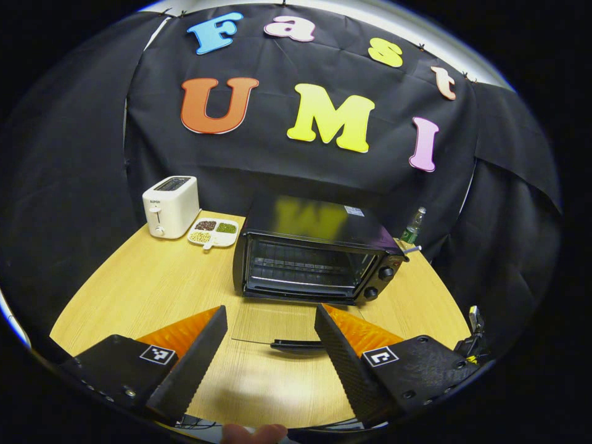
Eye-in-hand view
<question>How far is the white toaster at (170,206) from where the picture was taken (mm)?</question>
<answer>445 millimeters</answer>
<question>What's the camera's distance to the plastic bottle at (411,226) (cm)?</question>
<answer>63.3 centimeters</answer>
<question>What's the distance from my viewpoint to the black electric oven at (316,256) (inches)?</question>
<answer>18.9 inches</answer>
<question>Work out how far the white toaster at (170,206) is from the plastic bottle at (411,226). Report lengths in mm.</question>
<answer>780 millimeters</answer>
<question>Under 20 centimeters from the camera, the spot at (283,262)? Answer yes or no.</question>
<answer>No</answer>
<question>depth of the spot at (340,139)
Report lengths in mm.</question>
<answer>704 millimeters</answer>
